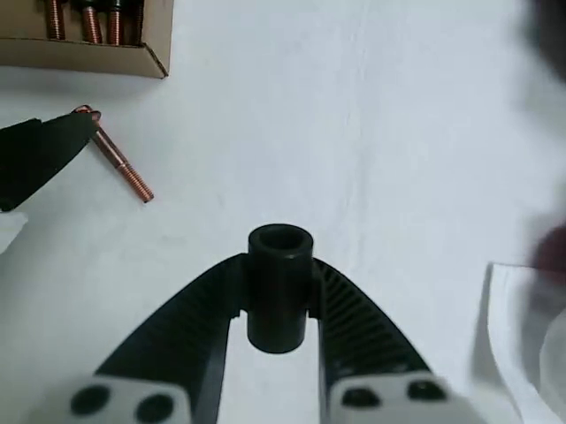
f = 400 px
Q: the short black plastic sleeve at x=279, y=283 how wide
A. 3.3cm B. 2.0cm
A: B
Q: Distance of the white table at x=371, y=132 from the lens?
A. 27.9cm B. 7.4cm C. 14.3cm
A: A
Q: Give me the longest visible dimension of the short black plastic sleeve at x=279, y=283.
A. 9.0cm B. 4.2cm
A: B
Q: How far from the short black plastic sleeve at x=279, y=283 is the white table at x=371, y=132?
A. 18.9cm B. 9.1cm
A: A
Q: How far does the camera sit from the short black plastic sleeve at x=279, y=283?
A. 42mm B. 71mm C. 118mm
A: C
